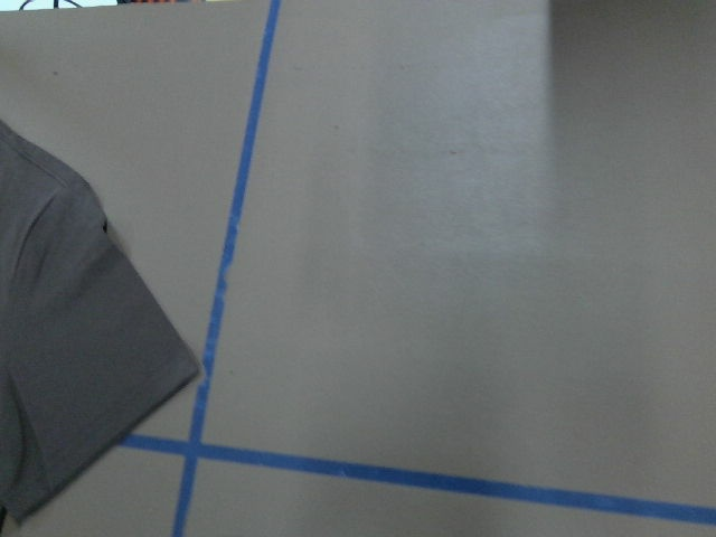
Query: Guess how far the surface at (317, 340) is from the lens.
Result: 15.2 inches
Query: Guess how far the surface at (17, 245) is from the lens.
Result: 18.0 inches
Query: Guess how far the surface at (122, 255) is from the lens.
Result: 17.1 inches
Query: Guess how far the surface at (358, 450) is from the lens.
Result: 14.2 inches
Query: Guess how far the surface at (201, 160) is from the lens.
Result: 17.7 inches
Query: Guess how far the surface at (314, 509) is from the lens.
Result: 13.9 inches
